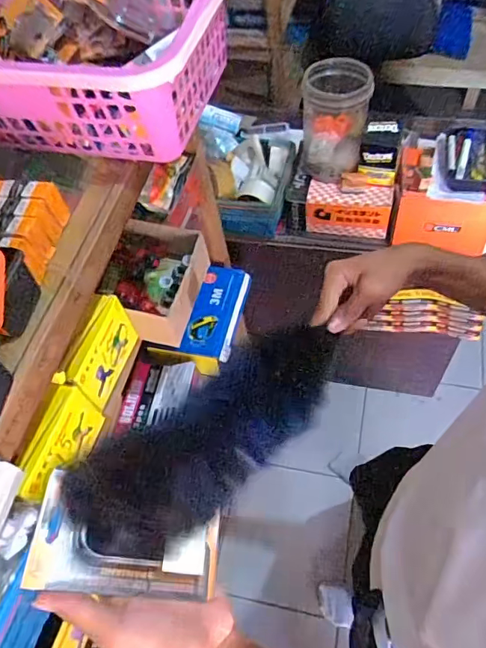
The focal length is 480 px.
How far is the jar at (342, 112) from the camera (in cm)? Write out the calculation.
Edges: (335, 58), (335, 182)
Real span: about 26.2 cm
Span in the image = 182 - 58 = 124 px
Distance from the camera = focal length * real span / span in the image = 480 * 26.2 / 124 = 101.4 cm
